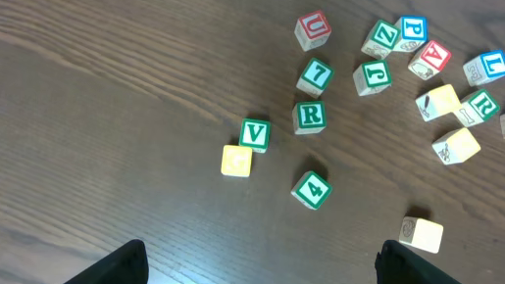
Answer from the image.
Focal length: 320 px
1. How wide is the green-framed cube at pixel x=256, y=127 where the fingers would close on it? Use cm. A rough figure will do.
Around 3 cm, I'd say.
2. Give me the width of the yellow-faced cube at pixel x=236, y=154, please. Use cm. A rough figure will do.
Just about 3 cm.
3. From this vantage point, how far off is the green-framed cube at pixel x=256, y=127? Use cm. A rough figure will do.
Depth: 34 cm.
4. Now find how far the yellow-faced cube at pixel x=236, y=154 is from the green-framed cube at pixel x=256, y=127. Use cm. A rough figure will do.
Somewhere around 4 cm.
